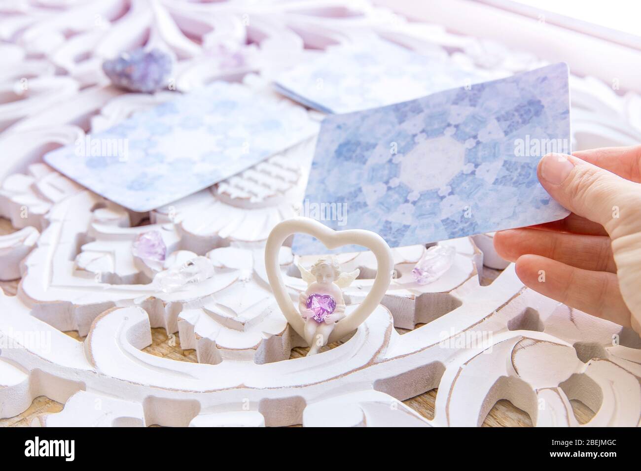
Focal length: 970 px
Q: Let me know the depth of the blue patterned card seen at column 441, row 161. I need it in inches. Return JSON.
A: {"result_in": 17.4}
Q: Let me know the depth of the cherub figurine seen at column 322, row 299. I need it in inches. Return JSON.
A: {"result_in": 15.3}
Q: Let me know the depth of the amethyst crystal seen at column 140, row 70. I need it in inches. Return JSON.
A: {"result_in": 22.2}
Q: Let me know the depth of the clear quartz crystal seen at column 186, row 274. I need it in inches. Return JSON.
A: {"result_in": 16.8}
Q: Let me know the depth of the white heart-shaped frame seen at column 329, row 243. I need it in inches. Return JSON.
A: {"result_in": 14.8}
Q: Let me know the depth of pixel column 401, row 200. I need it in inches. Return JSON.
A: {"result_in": 17.3}
